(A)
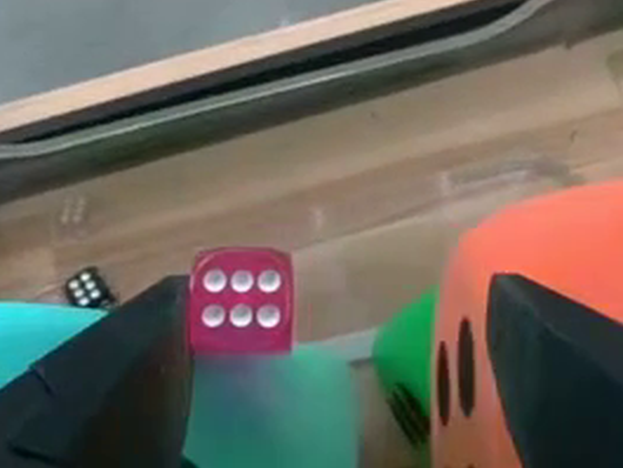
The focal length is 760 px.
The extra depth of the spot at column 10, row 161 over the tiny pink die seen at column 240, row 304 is 7 in.
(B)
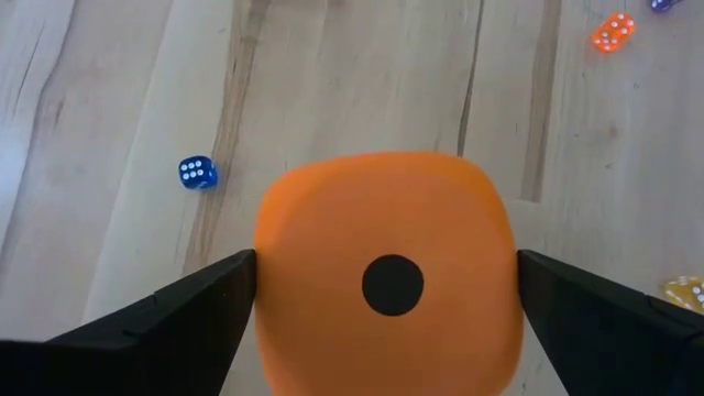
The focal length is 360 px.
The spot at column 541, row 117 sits 8 in from the camera.
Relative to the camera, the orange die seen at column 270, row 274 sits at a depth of 4 in.
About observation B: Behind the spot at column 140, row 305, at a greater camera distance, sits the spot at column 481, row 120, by 5 in.
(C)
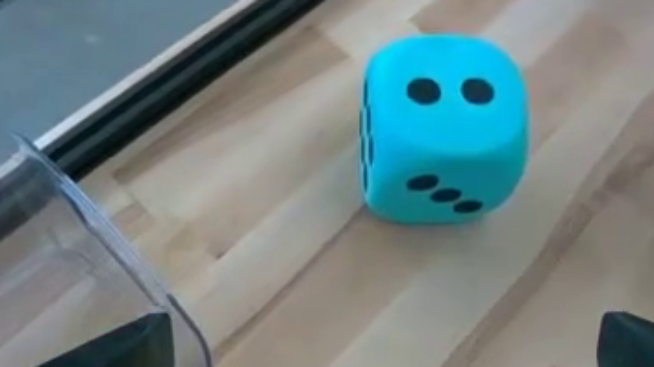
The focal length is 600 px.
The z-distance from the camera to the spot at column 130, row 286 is 13 in.
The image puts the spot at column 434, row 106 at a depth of 12 in.
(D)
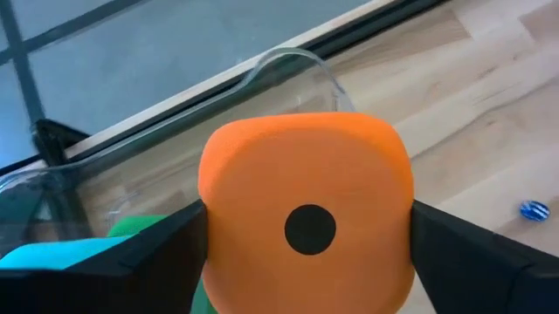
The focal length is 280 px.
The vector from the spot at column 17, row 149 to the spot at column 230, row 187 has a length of 63 in.
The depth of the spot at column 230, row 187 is 4 in.
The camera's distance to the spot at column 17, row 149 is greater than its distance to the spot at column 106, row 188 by 36 in.
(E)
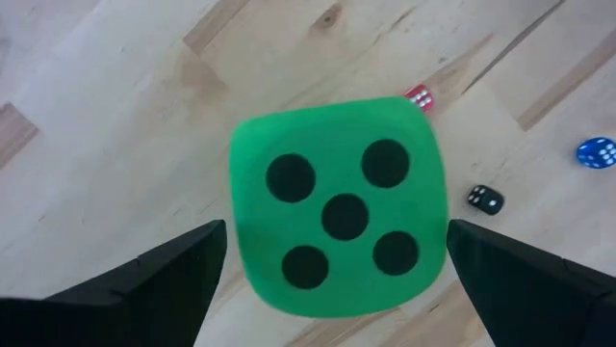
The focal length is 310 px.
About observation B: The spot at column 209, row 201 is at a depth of 7 in.
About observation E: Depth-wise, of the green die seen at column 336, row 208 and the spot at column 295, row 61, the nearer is the green die seen at column 336, row 208.
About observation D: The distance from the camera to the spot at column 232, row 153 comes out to 4 in.
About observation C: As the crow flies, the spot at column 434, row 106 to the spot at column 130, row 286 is 8 in.
